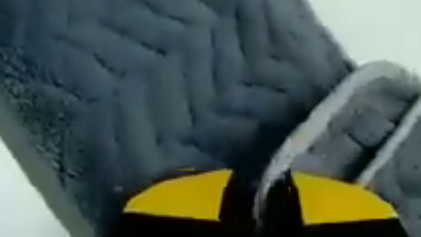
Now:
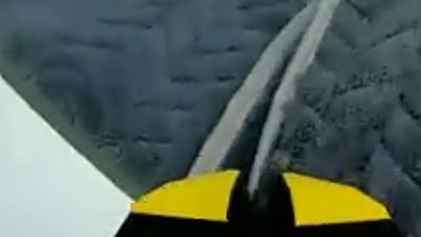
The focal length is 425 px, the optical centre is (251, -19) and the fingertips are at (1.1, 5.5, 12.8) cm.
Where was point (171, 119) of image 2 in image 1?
[93, 74]
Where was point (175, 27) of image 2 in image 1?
out of view
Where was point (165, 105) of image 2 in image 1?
[89, 52]
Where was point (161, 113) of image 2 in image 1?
[83, 61]
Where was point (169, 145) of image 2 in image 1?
[85, 105]
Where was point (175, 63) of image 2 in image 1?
[113, 5]
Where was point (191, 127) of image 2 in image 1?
[114, 94]
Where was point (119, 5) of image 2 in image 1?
out of view
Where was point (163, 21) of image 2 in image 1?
out of view
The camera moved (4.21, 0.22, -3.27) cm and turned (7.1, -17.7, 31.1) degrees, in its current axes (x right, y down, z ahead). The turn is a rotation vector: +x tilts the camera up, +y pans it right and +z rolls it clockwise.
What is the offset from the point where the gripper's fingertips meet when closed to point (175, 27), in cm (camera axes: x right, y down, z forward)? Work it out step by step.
In image 1: out of view, so can't triangulate
Estimated depth ≈ 20.5 cm
Right of the camera = (x − centre x) × depth ÷ focal length = (175 − 251) × 20.5 ÷ 425 = -3.7 cm
Down from the camera = (y − centre y) × depth ÷ focal length = (27 − (-19)) × 20.5 ÷ 425 = 2.2 cm
From the fingertips = (right, down, depth) − fingertips = (-3.7, 2.2, 20.5) − (1.1, 5.5, 12.8) = (-4.8, -3.3, 7.7) cm
Would the fingertips close on that exact spot? no
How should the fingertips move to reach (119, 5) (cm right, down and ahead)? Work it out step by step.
In image 1: out of view, so can't triangulate
Estimated depth ≈ 21.5 cm
Right of the camera ≈ -6.9 cm
Down from the camera ≈ 1.3 cm
From the fingertips = (right, down, depth) − fingertips = (-6.9, 1.3, 21.5) − (1.1, 5.5, 12.8) = (-8.0, -4.2, 8.7) cm
Would the fingertips close on that exact spot? no
